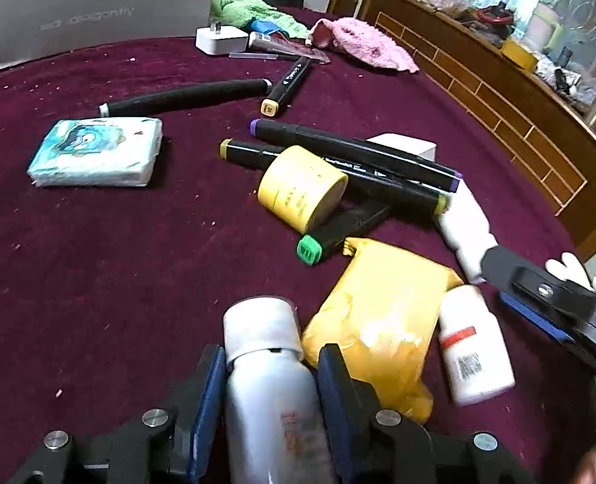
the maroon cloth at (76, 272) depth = 13 cm
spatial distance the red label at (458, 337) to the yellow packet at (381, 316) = 4 cm
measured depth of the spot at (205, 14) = 32 cm
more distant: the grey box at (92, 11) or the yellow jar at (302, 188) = The grey box
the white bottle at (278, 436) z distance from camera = 8 cm
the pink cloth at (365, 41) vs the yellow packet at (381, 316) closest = The yellow packet
